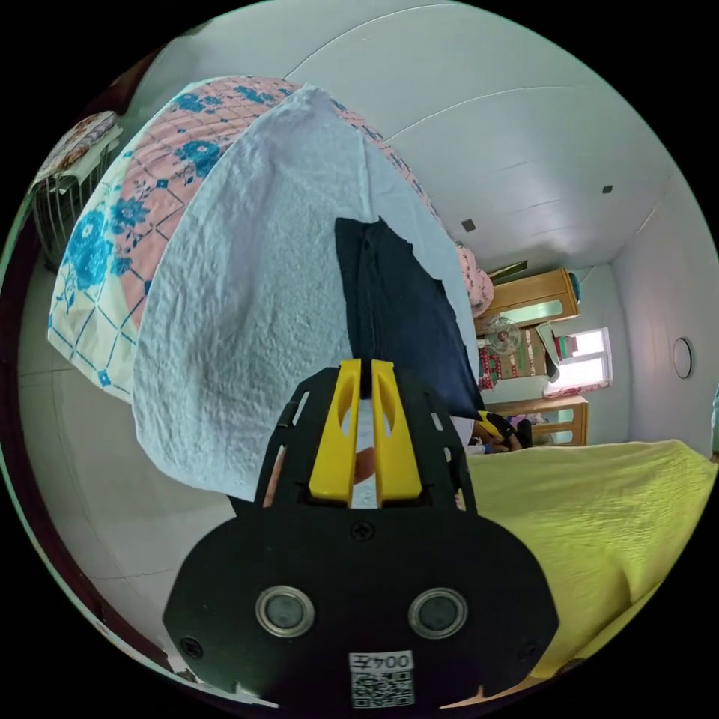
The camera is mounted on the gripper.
Compare the depth of pixel (443, 365) and pixel (264, 353). Which is farther? -> Checking pixel (443, 365) against pixel (264, 353), the farther from the camera turns out to be pixel (443, 365).
Is pixel (179, 381) nearer to the point the photo was taken from than pixel (372, 247)? Reply YES or NO. -> YES.
Tell me if pixel (276, 502) is nearer to the camera than 0.091 metres. Reply YES or NO. -> YES.
How far is pixel (276, 502) located from pixel (290, 468)? -> The distance from pixel (276, 502) to pixel (290, 468) is 0.013 metres.
